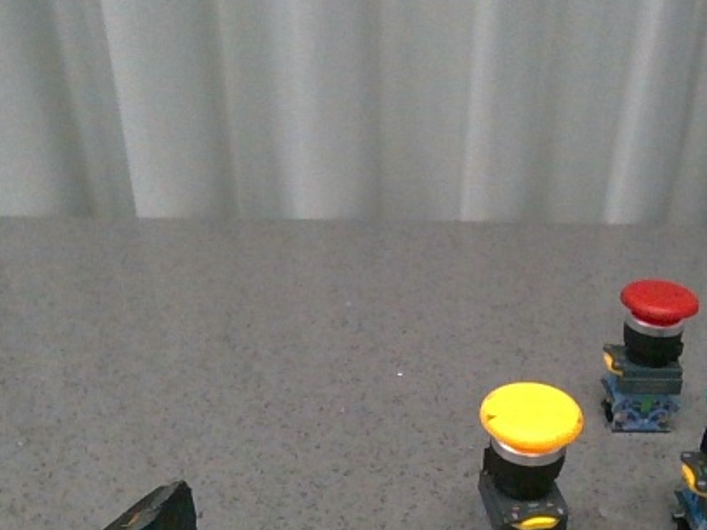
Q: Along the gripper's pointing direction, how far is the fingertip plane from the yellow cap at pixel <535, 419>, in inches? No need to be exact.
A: ~5 inches.
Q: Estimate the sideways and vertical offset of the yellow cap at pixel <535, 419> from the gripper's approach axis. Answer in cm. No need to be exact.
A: 4 centimeters to the right / 8 centimeters down.
